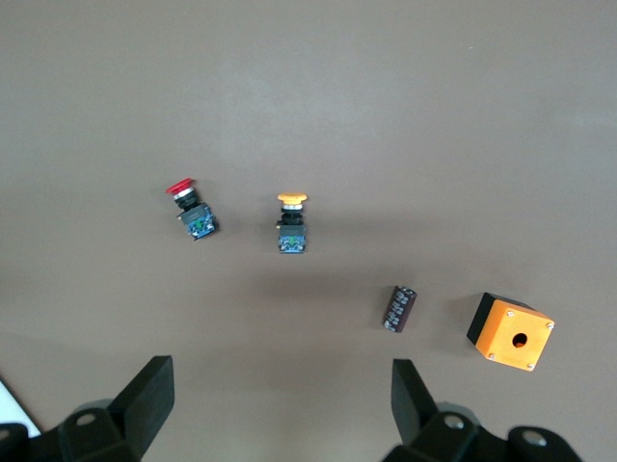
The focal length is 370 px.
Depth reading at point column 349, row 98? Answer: 49.4 centimetres
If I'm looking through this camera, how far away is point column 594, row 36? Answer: 48.4 centimetres
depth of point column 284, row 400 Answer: 58.3 centimetres
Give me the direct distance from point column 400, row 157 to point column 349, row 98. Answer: 10.5 centimetres
